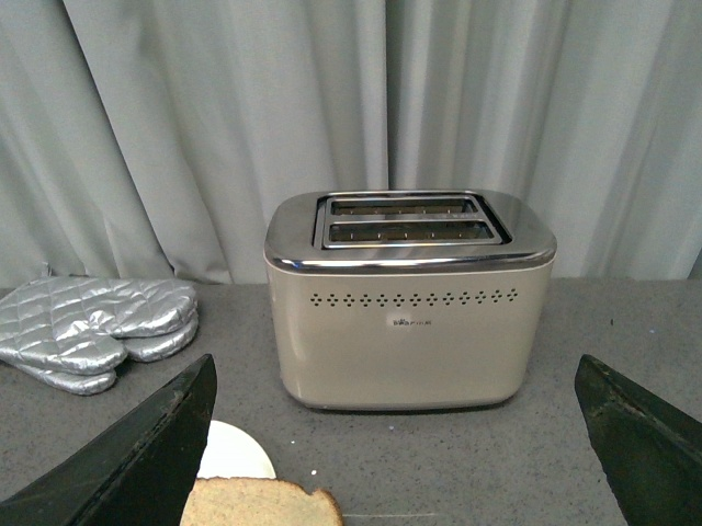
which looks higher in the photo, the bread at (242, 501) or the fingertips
The fingertips.
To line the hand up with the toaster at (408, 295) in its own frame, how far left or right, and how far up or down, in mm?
37mm right, 124mm down.
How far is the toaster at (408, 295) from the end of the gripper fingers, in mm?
252mm.
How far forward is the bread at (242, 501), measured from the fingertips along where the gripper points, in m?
0.123m.
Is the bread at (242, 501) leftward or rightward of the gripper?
Left.
